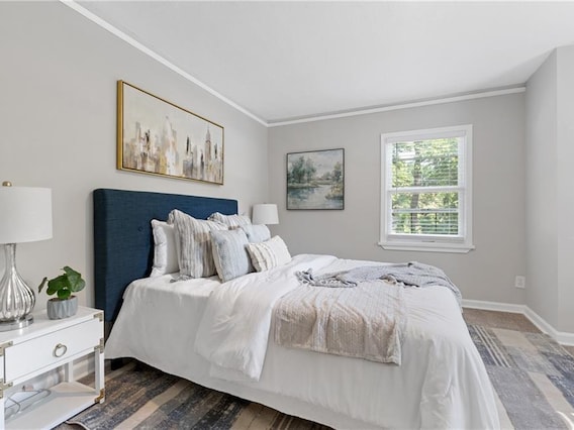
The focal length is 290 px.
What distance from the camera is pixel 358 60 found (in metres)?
2.74

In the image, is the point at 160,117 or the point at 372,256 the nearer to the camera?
the point at 160,117

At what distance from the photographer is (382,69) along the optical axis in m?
2.93

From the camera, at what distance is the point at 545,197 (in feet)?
9.52

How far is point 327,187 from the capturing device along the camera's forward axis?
4.26 meters

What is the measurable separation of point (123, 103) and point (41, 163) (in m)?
0.77

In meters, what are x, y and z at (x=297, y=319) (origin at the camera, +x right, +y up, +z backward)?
(0.05, -0.54, -1.51)

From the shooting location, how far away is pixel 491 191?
139 inches

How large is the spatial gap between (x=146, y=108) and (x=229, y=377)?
2.15m

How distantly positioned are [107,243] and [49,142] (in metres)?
0.73

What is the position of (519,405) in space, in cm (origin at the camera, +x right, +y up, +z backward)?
(135, -111, -177)

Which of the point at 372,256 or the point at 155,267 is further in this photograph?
the point at 372,256

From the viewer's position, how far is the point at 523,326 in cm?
301

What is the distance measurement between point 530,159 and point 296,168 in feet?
8.97

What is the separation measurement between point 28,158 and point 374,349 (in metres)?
2.18

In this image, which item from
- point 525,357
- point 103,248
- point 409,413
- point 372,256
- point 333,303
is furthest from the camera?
point 372,256

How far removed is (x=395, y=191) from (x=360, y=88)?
4.64ft

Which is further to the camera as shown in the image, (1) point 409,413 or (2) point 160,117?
(2) point 160,117

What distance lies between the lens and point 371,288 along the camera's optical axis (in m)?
1.89

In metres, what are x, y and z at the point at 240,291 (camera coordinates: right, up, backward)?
(-0.29, -0.46, -1.76)

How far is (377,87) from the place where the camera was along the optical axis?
3.37m

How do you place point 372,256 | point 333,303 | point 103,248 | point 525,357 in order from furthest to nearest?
point 372,256
point 525,357
point 103,248
point 333,303

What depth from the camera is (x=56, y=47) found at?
5.97 ft
